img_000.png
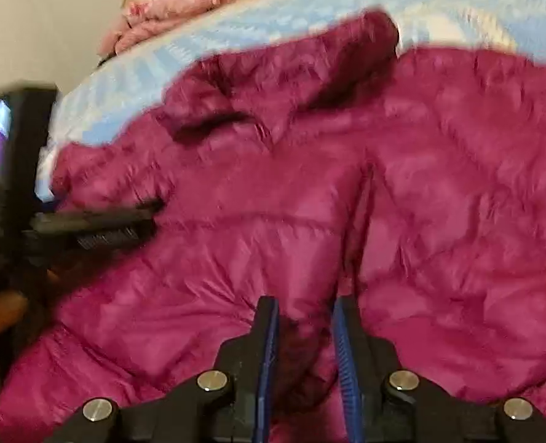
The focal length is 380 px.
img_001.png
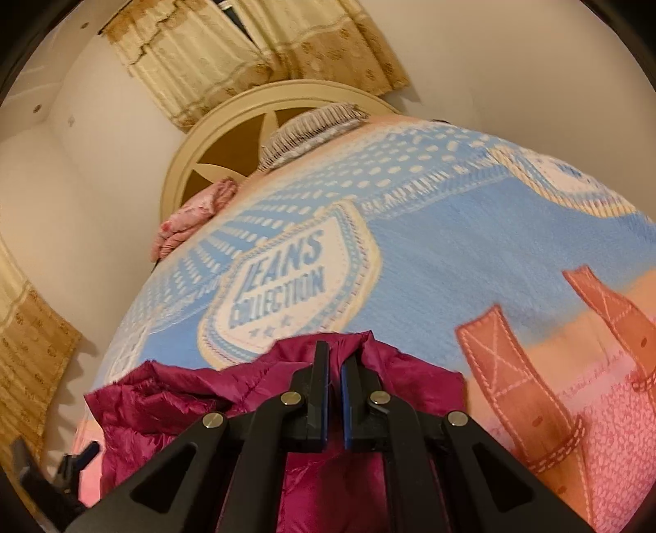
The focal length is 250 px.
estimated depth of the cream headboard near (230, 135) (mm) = 1298
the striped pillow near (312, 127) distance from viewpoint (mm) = 1108
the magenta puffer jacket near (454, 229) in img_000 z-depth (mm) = 145
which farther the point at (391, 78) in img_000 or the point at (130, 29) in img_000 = point at (130, 29) in img_000
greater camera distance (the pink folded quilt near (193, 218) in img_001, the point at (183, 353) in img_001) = pink folded quilt near (193, 218) in img_001
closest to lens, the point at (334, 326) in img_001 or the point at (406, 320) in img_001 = point at (406, 320) in img_001
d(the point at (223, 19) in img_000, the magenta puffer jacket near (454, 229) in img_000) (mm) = 944
